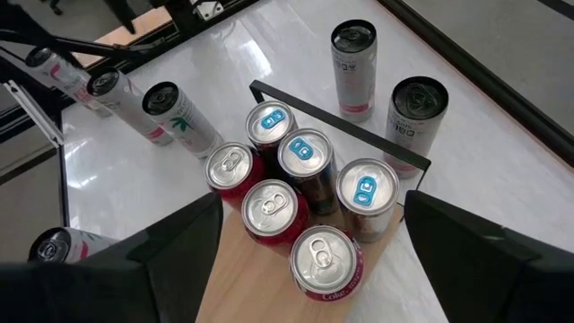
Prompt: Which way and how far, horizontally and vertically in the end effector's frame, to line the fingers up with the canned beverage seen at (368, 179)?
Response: right by 2.3in / down by 1.9in

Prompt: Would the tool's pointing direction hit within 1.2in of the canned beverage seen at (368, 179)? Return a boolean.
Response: false

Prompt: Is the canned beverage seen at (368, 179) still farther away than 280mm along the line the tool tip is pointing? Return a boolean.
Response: false

